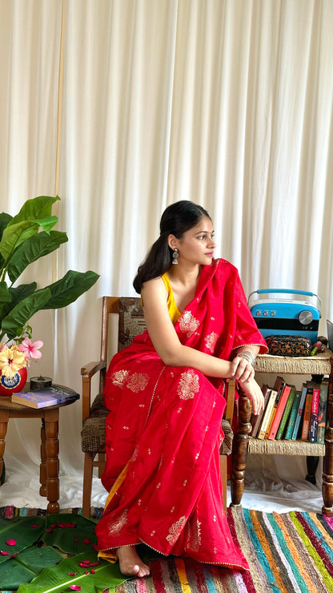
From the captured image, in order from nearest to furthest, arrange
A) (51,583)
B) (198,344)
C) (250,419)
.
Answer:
1. (51,583)
2. (198,344)
3. (250,419)

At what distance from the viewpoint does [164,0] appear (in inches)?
109

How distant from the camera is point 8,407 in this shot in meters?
2.28

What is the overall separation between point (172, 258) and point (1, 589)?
1.37 m

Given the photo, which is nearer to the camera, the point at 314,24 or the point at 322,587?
the point at 322,587

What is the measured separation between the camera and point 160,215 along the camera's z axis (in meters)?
2.86

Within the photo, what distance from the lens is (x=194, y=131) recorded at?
2869mm

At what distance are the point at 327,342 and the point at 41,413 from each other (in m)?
1.42

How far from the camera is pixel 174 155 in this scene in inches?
113

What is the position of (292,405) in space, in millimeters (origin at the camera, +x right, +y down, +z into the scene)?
(590, 511, 2617)

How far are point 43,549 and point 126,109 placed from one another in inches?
80.1

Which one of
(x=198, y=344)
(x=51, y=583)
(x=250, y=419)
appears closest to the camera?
(x=51, y=583)

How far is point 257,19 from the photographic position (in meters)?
2.82

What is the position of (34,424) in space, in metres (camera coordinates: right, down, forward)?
(-0.69, 0.67, 2.93)

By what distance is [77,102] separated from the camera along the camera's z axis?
2.81 meters

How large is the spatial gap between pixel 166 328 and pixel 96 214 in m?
0.95

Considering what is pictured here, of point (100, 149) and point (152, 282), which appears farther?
point (100, 149)

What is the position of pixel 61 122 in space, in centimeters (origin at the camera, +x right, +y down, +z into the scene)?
(-53, -88, 282)

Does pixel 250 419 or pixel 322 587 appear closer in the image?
pixel 322 587

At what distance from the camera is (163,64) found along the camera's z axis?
2.80 m

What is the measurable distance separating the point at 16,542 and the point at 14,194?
1.64 metres

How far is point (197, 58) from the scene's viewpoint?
9.30ft

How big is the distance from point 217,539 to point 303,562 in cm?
42
